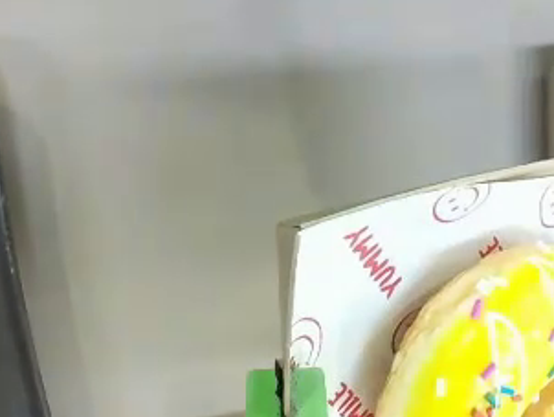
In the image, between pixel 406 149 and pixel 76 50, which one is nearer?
pixel 76 50

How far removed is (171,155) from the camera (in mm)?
330

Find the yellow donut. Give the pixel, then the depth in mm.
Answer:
(527, 371), 159 mm

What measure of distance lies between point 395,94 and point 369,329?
206 millimetres

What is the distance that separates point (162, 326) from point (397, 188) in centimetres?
14.5

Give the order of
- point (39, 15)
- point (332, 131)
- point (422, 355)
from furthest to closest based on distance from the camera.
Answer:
point (332, 131), point (39, 15), point (422, 355)

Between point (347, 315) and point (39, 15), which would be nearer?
point (347, 315)

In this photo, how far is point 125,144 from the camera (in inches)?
12.84

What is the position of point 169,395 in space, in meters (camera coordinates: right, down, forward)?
(-0.060, 0.104, 0.358)

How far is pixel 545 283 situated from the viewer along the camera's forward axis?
0.158 metres

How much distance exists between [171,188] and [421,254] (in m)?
0.201

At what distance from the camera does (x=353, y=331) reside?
0.156m

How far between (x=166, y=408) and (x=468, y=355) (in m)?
0.247

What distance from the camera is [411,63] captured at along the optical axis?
1.105ft

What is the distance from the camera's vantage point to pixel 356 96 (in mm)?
337

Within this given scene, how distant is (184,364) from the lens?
0.355m

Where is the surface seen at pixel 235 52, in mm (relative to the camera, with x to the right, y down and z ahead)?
(-21, -77, 324)

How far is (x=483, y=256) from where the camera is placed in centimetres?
16.1
